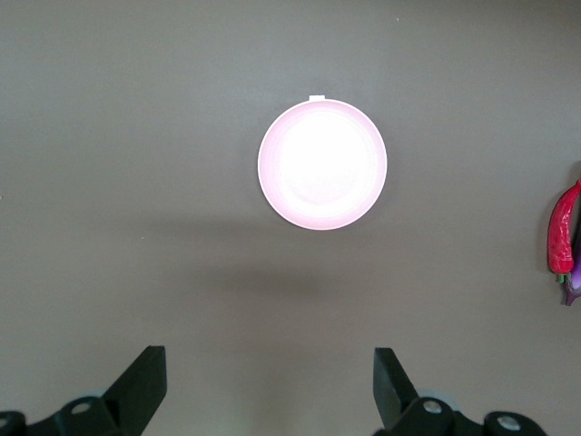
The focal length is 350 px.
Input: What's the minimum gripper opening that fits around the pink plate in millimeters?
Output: 197mm.
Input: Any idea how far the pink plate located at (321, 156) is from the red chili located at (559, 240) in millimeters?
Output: 426mm.
